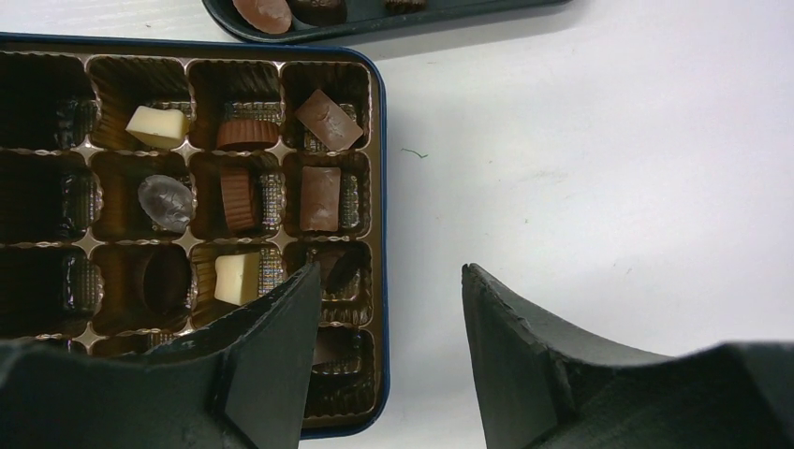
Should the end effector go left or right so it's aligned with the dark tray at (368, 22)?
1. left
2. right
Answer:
1.
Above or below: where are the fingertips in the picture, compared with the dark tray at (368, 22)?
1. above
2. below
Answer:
2.
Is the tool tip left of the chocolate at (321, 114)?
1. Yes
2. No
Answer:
2.
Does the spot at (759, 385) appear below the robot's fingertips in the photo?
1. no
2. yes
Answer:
2.
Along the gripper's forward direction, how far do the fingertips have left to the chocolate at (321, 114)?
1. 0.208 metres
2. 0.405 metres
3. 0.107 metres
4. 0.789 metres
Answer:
3.
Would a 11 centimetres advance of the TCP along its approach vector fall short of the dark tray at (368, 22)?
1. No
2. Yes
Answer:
2.
